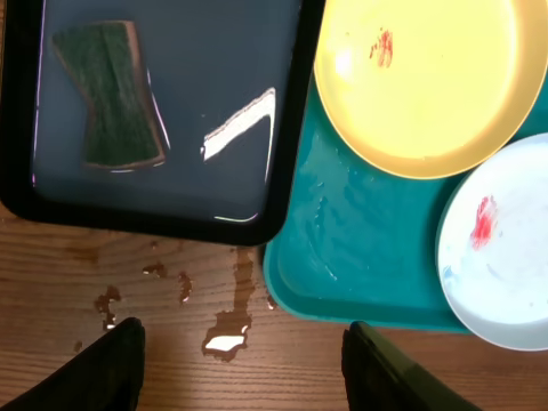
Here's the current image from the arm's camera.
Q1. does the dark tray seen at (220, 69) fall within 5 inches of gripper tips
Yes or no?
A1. No.

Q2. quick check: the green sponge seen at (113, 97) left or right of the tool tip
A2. Left.

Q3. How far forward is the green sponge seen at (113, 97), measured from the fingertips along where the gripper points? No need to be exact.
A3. 0.17 meters.

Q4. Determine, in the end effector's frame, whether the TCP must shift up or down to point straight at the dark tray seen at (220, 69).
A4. Up.

